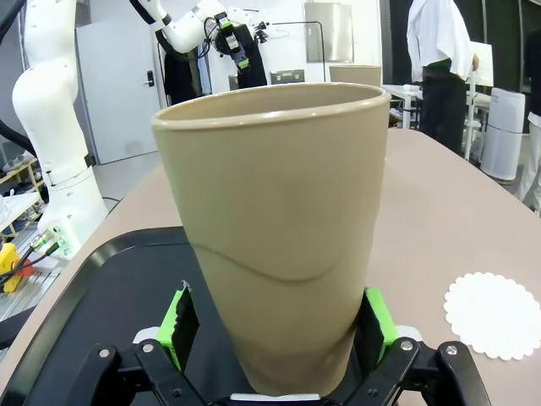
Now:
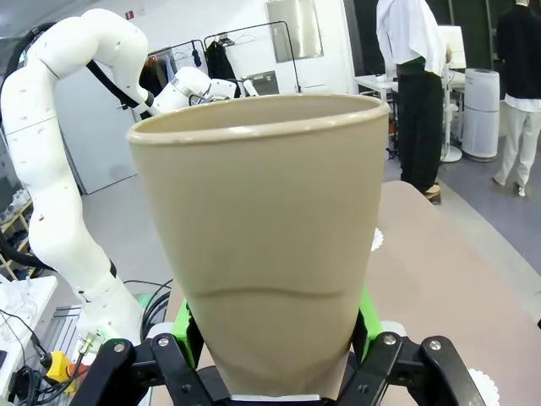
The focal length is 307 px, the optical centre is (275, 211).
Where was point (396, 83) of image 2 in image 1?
[421, 91]
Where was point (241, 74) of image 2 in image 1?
[270, 69]
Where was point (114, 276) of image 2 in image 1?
[87, 165]
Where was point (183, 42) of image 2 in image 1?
hidden
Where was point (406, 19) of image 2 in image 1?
[436, 20]
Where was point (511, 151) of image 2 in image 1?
[530, 172]
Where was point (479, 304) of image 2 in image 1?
[499, 217]
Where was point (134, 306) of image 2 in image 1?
[100, 207]
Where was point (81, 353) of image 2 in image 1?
[31, 247]
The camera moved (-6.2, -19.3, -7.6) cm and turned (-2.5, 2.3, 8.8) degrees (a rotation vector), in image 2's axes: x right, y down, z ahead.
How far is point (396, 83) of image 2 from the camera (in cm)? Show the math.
In image 1: (421, 91)
Lens distortion: too large to triangulate
Estimated depth ≈ 238.8 cm
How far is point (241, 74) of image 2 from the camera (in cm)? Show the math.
In image 1: (270, 69)
Lens distortion: too large to triangulate
Estimated depth ≈ 348.0 cm
